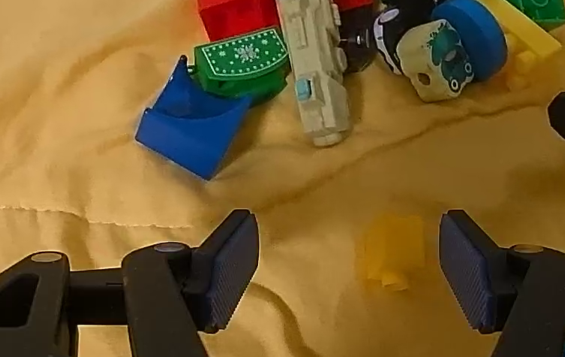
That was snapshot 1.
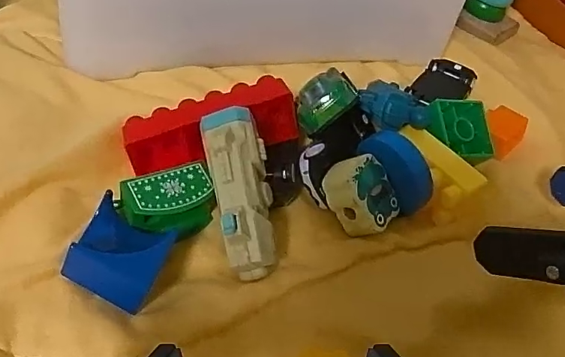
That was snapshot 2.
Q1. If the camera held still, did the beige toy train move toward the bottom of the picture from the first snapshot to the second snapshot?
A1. yes

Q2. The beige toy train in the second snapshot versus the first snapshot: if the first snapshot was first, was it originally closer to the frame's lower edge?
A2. no

